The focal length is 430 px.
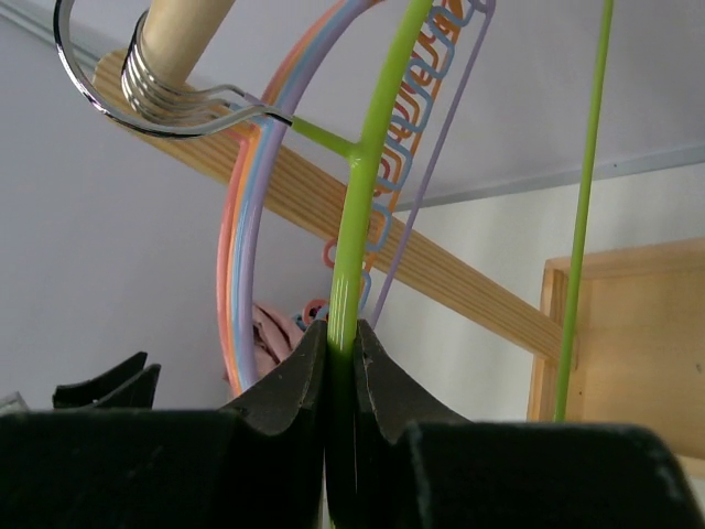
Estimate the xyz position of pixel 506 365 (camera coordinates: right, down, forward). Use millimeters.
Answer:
(224, 141, 627)

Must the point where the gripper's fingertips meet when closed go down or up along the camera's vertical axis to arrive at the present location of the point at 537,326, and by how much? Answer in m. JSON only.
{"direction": "down", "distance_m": 0.048}

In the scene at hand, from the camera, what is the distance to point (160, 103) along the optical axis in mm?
245

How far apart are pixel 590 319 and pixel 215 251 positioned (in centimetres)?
72.4

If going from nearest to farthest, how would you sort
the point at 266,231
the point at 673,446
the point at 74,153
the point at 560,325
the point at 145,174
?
the point at 673,446, the point at 560,325, the point at 74,153, the point at 145,174, the point at 266,231

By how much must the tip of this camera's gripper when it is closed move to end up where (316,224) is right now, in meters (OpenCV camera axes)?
(-0.024, -0.054, 0.186)

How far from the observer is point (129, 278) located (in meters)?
0.84

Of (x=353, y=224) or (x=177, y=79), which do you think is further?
(x=177, y=79)

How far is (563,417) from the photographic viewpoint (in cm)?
51.5

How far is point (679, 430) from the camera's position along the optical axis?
0.44 metres

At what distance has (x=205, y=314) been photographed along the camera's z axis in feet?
3.04

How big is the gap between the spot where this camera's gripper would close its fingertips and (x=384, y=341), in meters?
0.72

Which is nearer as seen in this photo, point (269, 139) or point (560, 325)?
point (269, 139)

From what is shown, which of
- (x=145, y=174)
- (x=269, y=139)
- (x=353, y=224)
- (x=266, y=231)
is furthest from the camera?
(x=266, y=231)

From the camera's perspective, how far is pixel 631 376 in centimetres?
49.2

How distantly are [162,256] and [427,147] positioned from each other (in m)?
0.56

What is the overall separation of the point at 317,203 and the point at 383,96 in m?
0.21

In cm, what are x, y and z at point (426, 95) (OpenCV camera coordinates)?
(5.9, -13.6, 33.8)

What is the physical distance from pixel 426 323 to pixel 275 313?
301 mm

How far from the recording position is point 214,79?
75.8 centimetres

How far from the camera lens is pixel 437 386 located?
71.1cm

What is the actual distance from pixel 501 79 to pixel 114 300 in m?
0.77

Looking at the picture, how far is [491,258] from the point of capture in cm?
72.7

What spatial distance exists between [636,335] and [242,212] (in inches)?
19.00

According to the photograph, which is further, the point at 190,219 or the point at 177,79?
the point at 190,219

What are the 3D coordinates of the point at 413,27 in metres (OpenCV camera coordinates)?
(0.019, -0.076, 0.136)

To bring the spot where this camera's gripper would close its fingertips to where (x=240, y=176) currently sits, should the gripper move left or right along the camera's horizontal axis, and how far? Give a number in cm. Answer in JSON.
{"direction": "left", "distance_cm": 6.7}
